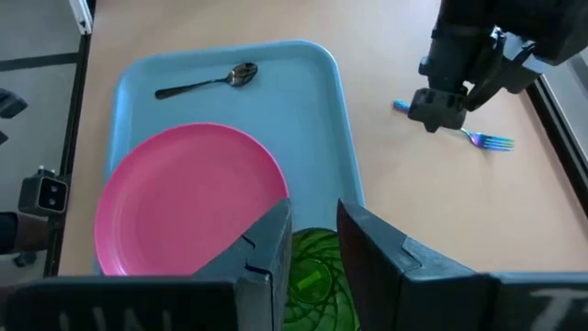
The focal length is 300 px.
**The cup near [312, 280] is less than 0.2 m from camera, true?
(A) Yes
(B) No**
(B)

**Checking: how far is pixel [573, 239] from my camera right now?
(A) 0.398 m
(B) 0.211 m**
(A)

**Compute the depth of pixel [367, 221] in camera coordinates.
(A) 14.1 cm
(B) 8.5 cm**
(B)

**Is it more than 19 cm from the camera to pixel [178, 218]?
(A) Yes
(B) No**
(A)

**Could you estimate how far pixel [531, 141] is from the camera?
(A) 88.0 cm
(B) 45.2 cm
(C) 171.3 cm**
(B)

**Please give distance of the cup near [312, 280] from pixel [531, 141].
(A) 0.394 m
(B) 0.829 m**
(A)

